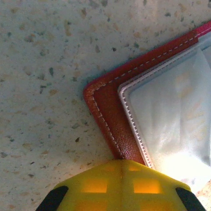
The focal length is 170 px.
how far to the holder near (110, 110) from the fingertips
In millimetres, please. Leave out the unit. 38
